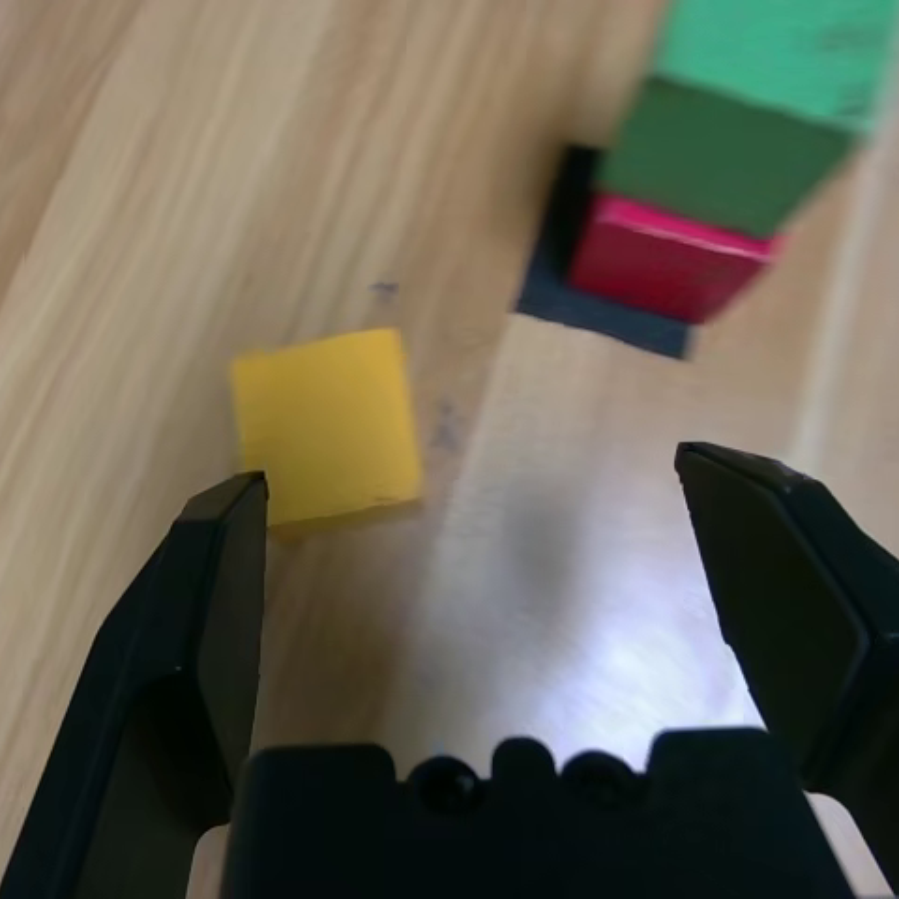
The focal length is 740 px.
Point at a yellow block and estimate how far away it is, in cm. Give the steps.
Position in the image: (324, 424)
Edges: (310, 341), (347, 517)
Size in the image = sqrt((347 - 310)^2 + (517 - 341)^2) = 180 px
Physical size ≈ 3.9 cm
Distance from the camera = focal length * physical size / size in the image = 740 * 3.9 / 180 = 16.0 cm
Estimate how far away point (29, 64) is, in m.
0.223
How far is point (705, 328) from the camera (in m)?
0.198
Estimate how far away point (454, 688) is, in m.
0.182
